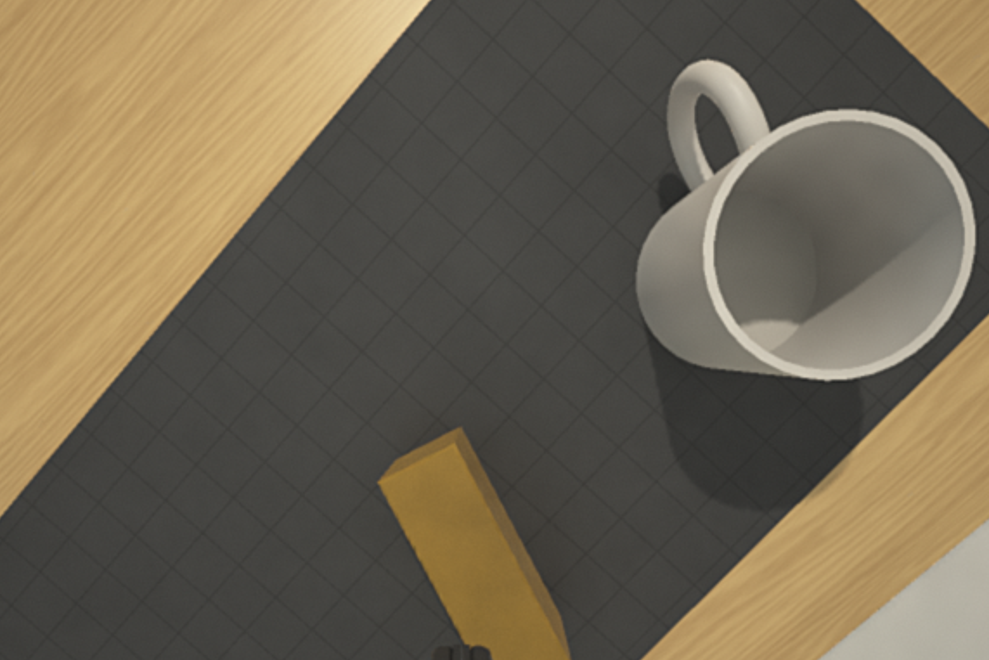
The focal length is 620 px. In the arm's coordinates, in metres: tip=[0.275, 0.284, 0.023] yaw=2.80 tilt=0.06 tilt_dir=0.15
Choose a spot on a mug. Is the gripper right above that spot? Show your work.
Mug: pixel (804, 239)
Spot straight below the gripper: (475, 511)
Gap right in the picture ≈ 0.141 m
Gap up in the picture ≈ 0.108 m
Picture right, in the arm's axes = (cos(yaw), sin(yaw)) = (cos(2.80), sin(2.80)) = (-0.942, 0.335)
Picture up, in the arm's axes = (-sin(yaw), cos(yaw)) = (-0.335, -0.942)
Move = gap right · picture right + gap up · picture up = 0.141 · (-0.942, 0.335) + 0.108 · (-0.335, -0.942) = (-0.169, -0.055) m
Target = tip + move = (0.275, 0.284) + (-0.169, -0.055) = (0.106, 0.229) m
Distance to move = √((-0.169)² + (-0.055)²) = 0.178 m
Lined up (within 0.02 m)? 0.178 ≥ 0.02, so no
